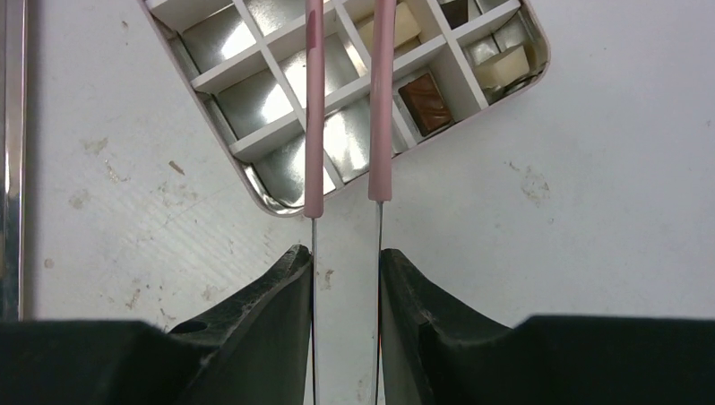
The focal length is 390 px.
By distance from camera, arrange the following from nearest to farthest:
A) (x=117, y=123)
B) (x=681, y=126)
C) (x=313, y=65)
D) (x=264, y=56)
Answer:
(x=313, y=65) → (x=264, y=56) → (x=117, y=123) → (x=681, y=126)

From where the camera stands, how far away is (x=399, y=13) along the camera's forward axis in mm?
214

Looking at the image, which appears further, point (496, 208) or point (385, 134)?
point (496, 208)

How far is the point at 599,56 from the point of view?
270 millimetres

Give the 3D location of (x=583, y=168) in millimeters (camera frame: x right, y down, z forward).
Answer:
(160, -24, 275)

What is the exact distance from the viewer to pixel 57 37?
249 mm

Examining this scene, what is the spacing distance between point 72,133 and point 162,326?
5.66 inches

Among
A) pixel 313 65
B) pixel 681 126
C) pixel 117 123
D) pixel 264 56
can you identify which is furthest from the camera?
pixel 681 126

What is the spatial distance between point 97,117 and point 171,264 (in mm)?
109

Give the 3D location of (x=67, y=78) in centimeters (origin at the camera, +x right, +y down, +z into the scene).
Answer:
(-19.1, -8.2, 25.1)

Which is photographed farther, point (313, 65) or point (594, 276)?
point (594, 276)

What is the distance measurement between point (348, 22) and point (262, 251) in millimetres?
155

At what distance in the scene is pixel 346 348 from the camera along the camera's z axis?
27.5 centimetres

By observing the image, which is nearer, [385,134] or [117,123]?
[385,134]

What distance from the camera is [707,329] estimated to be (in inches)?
1.35

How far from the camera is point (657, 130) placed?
276 millimetres

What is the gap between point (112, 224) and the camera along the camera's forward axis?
0.26m

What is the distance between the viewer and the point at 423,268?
0.27 m

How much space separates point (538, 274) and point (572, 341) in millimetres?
273

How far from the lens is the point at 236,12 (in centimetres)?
25.1

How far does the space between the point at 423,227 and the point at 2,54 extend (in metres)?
0.30

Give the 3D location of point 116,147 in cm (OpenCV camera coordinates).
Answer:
(-16.1, -3.7, 25.6)

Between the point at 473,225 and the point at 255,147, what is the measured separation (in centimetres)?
15.6
